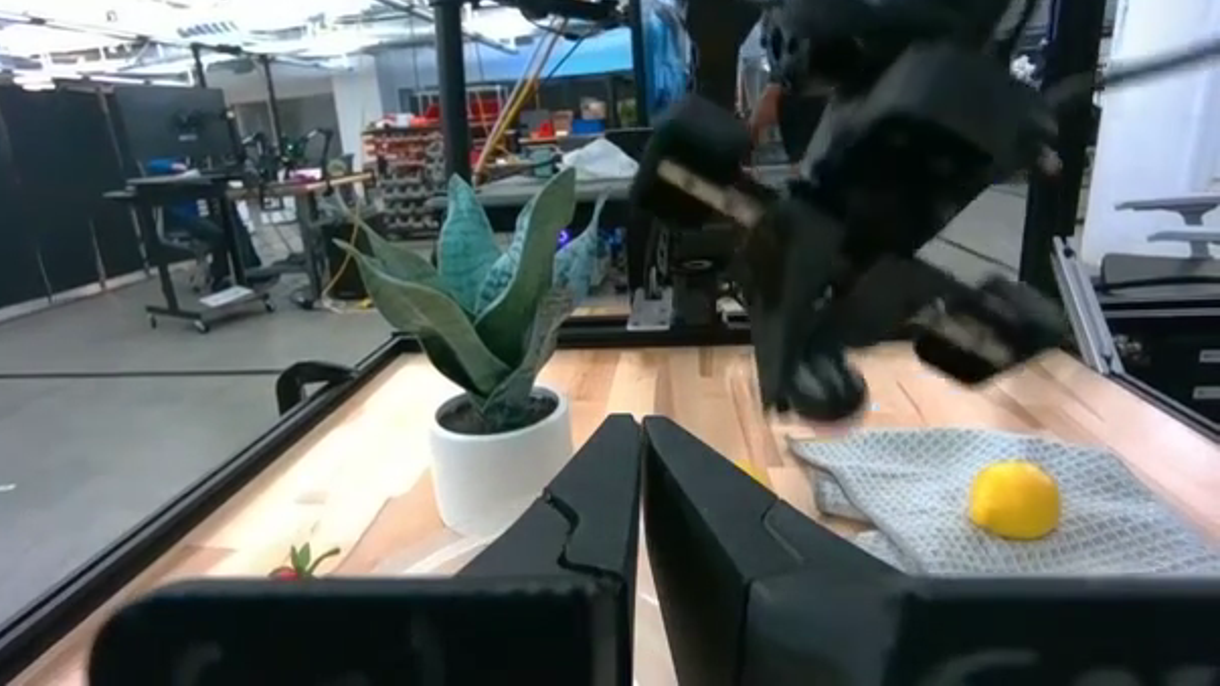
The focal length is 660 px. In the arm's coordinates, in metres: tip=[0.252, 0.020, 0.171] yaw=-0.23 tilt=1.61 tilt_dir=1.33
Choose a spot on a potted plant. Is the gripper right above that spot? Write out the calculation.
Potted plant: at (484, 308)
Going straight down, the gripper lands: below the image
Error right in the image ≈ -0.071 m
Error up in the image ≈ 0.282 m
Image right, in the arm's axes = (cos(yaw), sin(yaw)) = (cos(-0.23), sin(-0.23)) = (0.974, -0.228)
Image up, in the arm's axes = (-sin(yaw), cos(yaw)) = (0.228, 0.974)
Move = error right × image right + error up × image up = -0.071 × (0.974, -0.228) + 0.282 × (0.228, 0.974) = (-0.005, 0.291) m
New position = tip + move = (0.252, 0.020) + (-0.005, 0.291) = (0.247, 0.311) m
Distance to move = √((-0.005)² + 0.291²) = 0.291 m
Lined up (within 0.02 m)? 0.291 ≥ 0.02, so no
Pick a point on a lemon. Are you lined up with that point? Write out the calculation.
Lemon: at (1014, 502)
Going straight down, the gripper lands: below the image
Error right in the image ≈ 0.215 m
Error up in the image ≈ 0.209 m
Image right, in the arm's axes = (cos(yaw), sin(yaw)) = (cos(-0.23), sin(-0.23)) = (0.974, -0.228)
Image up, in the arm's axes = (-sin(yaw), cos(yaw)) = (0.228, 0.974)
Move = error right × image right + error up × image up = 0.215 × (0.974, -0.228) + 0.209 × (0.228, 0.974) = (0.257, 0.155) m
New position = tip + move = (0.252, 0.020) + (0.257, 0.155) = (0.509, 0.175) m
Distance to move = √(0.257² + 0.155²) = 0.300 m
Lined up (within 0.02 m)? 0.300 ≥ 0.02, so no
